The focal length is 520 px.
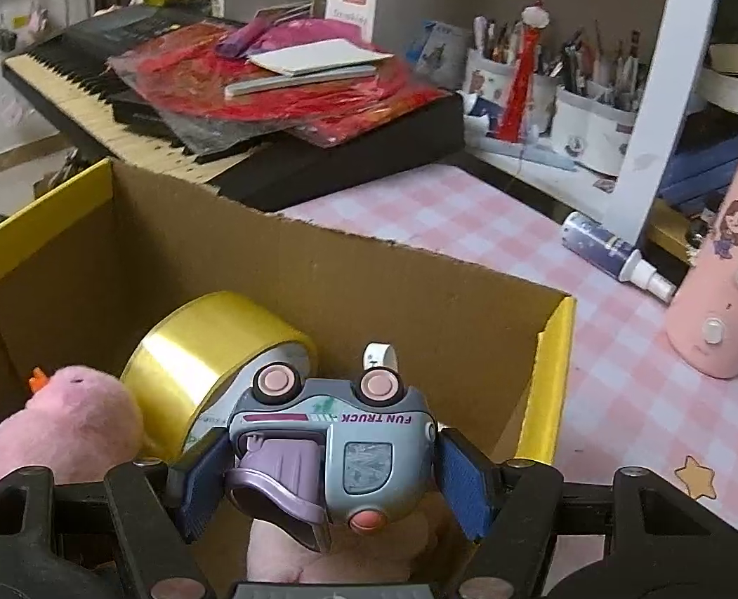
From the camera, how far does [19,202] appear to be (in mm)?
1810

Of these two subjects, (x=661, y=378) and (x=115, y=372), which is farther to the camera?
(x=661, y=378)

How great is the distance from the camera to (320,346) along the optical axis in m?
0.255

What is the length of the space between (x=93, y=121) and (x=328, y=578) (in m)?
0.614

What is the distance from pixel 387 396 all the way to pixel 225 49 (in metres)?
0.609

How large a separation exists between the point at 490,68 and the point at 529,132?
110 mm

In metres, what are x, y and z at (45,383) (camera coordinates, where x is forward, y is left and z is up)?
(0.171, 0.123, -0.031)

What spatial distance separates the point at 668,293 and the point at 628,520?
0.406 meters

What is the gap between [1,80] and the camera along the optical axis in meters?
1.774

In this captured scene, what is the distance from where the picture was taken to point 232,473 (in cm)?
12.3

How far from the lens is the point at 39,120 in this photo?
2023 mm

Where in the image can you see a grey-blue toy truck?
[332, 438]

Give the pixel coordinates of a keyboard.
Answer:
(125, 102)

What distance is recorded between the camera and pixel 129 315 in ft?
1.003

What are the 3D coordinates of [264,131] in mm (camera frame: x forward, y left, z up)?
(450, 92, 152)

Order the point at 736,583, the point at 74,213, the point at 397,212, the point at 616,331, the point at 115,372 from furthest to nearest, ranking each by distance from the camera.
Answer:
1. the point at 397,212
2. the point at 616,331
3. the point at 115,372
4. the point at 74,213
5. the point at 736,583

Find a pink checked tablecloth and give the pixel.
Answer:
(630, 354)

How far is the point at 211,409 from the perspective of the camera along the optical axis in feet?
0.635

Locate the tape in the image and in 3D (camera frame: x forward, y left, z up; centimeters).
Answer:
(208, 360), at (20.1, 6.3, -2.4)

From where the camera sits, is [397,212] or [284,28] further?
[284,28]

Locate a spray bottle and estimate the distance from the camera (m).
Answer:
(609, 252), 0.435 m

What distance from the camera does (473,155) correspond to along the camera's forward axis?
61.4 centimetres
